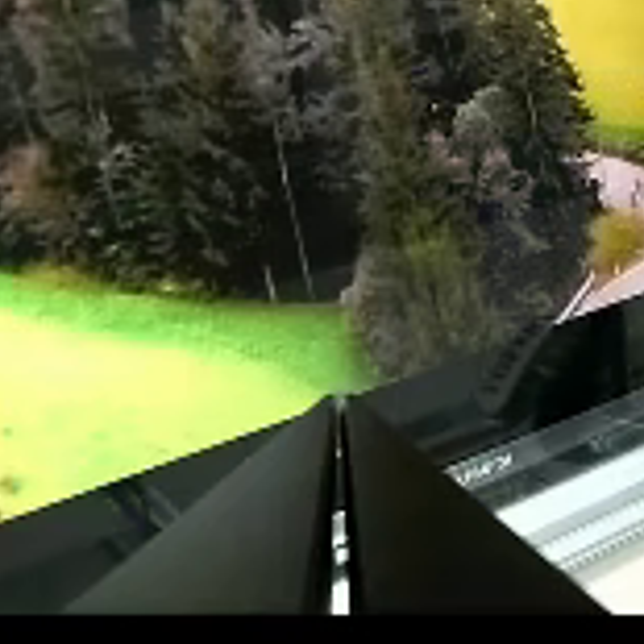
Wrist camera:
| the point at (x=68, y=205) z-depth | 29 cm. |
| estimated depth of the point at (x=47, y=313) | 29 cm. |
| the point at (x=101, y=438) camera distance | 30 cm. |
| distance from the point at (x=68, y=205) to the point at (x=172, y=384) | 6 cm. |
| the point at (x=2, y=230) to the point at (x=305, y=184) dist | 9 cm. |
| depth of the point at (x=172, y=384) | 31 cm. |
